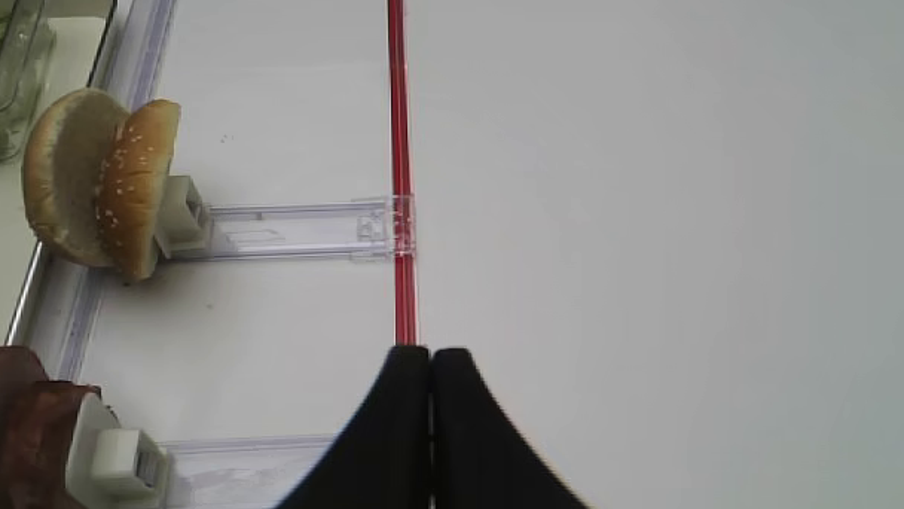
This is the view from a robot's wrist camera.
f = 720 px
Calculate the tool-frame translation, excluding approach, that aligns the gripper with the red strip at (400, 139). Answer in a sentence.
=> Aligning the claw with the red strip at (400, 139) in the end effector's frame takes 1.7 centimetres to the left and 5.4 centimetres down.
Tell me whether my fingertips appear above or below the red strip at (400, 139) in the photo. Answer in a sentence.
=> The fingertips appear below the red strip at (400, 139) in the photo.
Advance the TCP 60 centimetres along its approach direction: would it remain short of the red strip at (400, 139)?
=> no
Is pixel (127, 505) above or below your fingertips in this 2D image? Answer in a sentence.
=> Pixel (127, 505) appears below the fingertips in the 2D image.
